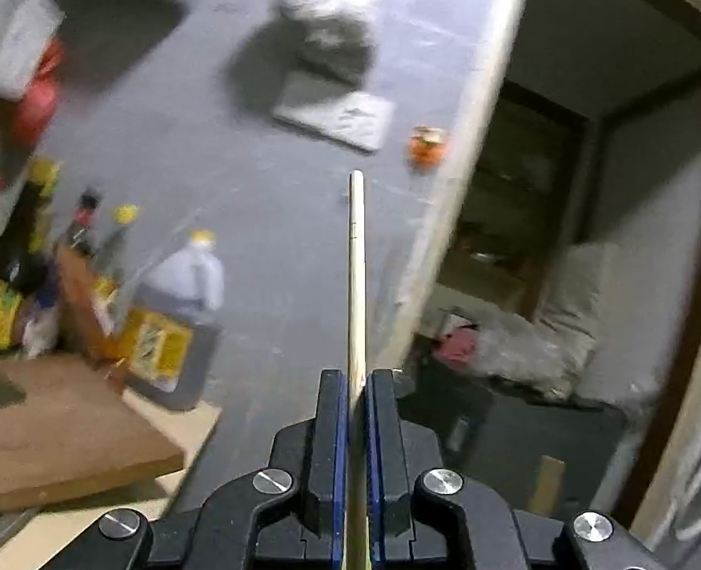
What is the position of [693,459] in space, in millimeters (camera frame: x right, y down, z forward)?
(727, 383, 812)

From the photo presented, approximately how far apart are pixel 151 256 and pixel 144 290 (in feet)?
0.273

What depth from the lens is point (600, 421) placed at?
1222 mm

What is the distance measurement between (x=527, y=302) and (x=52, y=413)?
1.973 metres

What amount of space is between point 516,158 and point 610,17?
84.3 cm

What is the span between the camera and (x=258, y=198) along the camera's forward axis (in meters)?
0.735

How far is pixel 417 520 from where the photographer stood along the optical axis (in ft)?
0.244

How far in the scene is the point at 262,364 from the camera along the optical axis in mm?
747

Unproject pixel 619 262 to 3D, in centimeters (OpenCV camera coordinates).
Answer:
(97.2, -7.1, 158.4)

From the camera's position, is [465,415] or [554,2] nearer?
[465,415]

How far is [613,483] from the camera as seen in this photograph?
1.196 metres

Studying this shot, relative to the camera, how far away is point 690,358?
912 millimetres

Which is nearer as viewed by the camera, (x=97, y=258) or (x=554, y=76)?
(x=97, y=258)

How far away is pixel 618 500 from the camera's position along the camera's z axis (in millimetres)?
960

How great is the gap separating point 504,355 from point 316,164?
859 millimetres

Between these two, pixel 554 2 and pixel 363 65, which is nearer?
pixel 363 65

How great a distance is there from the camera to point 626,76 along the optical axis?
1626 millimetres

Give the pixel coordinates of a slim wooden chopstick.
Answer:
(356, 278)
